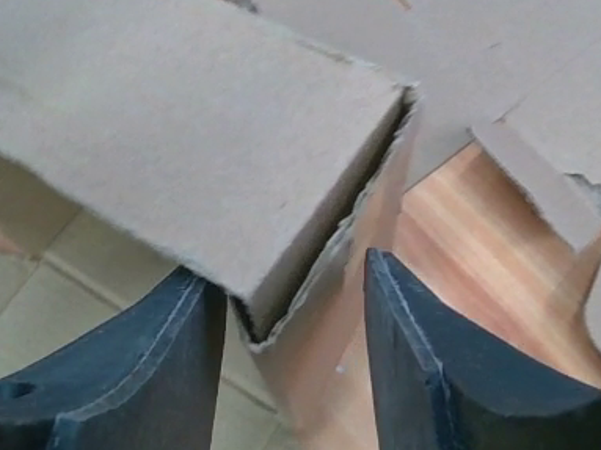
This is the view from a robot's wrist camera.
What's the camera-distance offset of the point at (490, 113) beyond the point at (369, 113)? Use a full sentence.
The point at (490, 113) is farther from the camera than the point at (369, 113) by 13.4cm.

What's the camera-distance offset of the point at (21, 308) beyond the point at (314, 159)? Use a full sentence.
The point at (21, 308) is farther from the camera than the point at (314, 159) by 9.8cm.

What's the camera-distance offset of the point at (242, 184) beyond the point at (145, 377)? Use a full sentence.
The point at (242, 184) is farther from the camera than the point at (145, 377) by 4.8cm.

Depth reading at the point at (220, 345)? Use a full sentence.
The estimated depth of the point at (220, 345) from the camera is 13.9cm.

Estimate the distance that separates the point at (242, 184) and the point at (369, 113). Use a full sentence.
Taking depth into account, the point at (242, 184) and the point at (369, 113) are 3.1cm apart.

